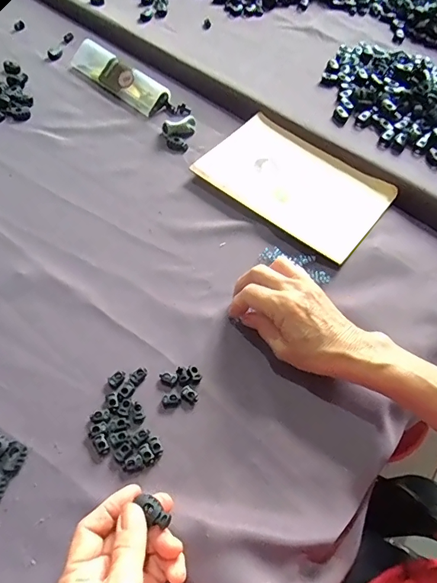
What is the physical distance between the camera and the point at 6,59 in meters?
0.610

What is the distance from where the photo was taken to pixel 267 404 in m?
0.371

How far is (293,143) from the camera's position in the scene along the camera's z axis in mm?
558

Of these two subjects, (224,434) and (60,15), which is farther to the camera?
(60,15)

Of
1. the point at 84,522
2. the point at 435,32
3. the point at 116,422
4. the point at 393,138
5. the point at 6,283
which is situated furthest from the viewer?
the point at 435,32

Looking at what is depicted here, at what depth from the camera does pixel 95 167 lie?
1.686ft

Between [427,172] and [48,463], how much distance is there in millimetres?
510

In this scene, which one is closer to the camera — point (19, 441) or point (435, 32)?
point (19, 441)

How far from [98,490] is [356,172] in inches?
17.57

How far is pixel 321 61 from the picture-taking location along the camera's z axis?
63.8cm

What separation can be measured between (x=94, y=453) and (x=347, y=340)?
224 mm

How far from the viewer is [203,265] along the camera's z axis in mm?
455

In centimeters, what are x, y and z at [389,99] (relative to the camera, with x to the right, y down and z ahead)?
(22.9, -25.6, 57.2)

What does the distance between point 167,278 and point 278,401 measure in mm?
164

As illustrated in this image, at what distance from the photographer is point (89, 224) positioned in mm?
467

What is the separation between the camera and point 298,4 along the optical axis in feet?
2.419

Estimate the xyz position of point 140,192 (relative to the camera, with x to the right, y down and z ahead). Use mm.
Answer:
(-90, -115, 496)

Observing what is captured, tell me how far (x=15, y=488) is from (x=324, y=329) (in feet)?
0.880

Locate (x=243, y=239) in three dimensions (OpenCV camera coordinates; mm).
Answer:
(28, -58, 478)

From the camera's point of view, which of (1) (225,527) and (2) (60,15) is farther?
(2) (60,15)

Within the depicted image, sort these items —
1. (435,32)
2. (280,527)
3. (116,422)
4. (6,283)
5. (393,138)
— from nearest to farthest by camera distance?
(280,527)
(116,422)
(6,283)
(393,138)
(435,32)

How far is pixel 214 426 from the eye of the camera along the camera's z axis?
1.184ft

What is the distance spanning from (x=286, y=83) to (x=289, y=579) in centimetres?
58.4
